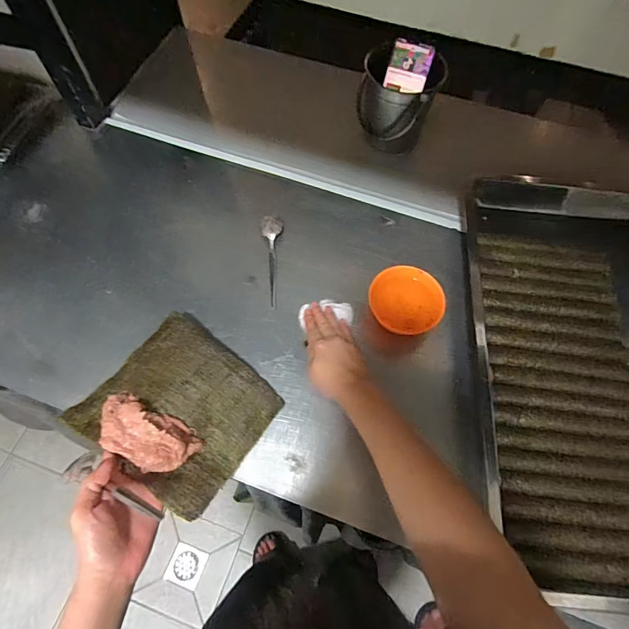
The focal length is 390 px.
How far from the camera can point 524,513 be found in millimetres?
457

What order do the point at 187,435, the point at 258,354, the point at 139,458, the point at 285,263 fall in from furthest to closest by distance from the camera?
the point at 285,263 > the point at 258,354 > the point at 187,435 > the point at 139,458

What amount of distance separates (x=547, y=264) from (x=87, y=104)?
836 millimetres

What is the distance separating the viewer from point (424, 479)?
0.372 m

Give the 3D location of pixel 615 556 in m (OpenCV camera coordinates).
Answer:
(0.338, 0.272, 0.440)

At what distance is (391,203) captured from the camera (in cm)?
68.7

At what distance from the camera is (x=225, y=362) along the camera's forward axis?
0.520m

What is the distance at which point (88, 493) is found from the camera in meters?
0.370

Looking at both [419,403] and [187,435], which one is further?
[419,403]

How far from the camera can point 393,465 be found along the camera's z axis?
39.6cm

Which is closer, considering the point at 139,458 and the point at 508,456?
the point at 139,458

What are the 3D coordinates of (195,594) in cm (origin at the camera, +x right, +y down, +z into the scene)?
(-34.3, 80.7, 112.6)

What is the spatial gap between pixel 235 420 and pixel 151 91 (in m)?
0.702

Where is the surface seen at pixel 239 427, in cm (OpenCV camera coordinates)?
(-9.5, 14.3, 49.6)

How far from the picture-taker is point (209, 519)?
119.6 cm

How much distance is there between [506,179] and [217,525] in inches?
47.58

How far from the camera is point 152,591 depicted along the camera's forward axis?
1117mm

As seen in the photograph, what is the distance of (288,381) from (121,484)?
0.753ft

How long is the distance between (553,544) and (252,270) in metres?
0.528

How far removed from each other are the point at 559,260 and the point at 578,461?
0.301m

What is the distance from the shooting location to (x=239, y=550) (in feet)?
3.834

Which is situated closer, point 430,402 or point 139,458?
point 139,458

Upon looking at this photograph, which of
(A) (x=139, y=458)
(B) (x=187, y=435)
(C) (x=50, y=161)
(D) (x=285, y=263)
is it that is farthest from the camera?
(C) (x=50, y=161)
